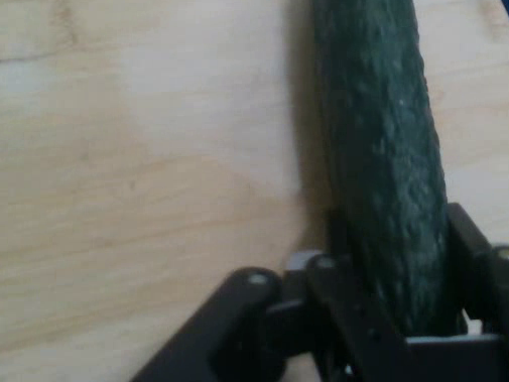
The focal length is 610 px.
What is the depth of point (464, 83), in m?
0.25
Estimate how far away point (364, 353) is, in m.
0.10
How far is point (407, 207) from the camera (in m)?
0.17
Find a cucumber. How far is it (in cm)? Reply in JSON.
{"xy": [386, 172], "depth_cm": 17.0}
